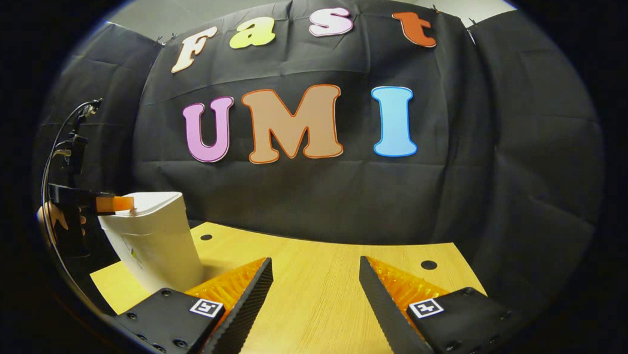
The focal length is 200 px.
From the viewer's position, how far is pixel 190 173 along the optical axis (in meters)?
0.831

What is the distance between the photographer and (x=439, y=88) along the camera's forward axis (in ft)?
1.876

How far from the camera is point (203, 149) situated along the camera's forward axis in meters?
0.787

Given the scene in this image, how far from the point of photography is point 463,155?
59.7 centimetres

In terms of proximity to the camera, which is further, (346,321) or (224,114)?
(224,114)

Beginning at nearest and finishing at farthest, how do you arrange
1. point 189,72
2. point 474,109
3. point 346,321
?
1. point 346,321
2. point 474,109
3. point 189,72

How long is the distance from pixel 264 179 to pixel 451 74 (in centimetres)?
90.9

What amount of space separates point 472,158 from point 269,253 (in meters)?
0.866

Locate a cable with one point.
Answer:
(55,143)

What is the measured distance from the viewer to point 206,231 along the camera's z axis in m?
0.781

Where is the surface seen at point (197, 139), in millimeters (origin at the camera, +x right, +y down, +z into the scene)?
(-533, -207, 783)

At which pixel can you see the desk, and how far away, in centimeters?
(319,303), 37.1 centimeters

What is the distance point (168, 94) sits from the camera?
78.0 centimetres

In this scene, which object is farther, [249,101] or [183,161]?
[183,161]

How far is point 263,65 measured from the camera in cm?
68.5

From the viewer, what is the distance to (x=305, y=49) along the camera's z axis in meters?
0.646

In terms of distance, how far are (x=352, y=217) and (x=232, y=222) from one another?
546 millimetres

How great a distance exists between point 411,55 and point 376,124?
0.382 metres

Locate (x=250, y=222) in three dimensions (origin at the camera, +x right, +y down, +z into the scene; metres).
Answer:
(-0.281, 0.221, 0.821)
